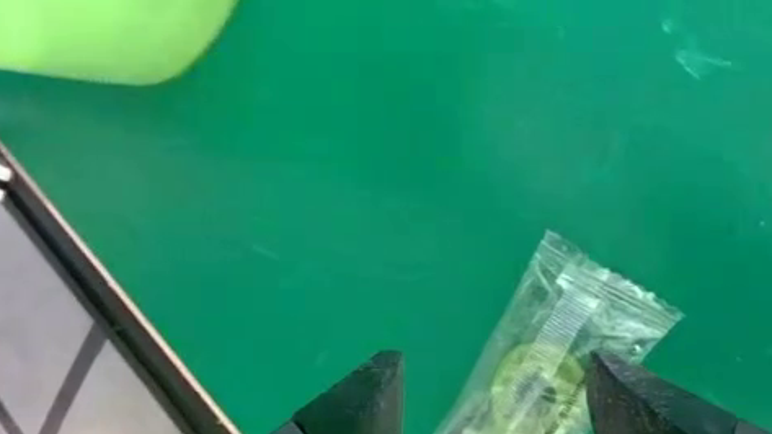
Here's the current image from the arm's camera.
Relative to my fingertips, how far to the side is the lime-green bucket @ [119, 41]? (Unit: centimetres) 11.4 centimetres left
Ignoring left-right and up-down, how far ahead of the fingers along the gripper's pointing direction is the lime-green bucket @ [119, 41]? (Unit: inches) about 3.2 inches
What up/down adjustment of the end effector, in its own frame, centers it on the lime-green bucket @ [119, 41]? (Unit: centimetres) 7.1 centimetres up
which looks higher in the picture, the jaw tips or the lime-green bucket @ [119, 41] the lime-green bucket @ [119, 41]
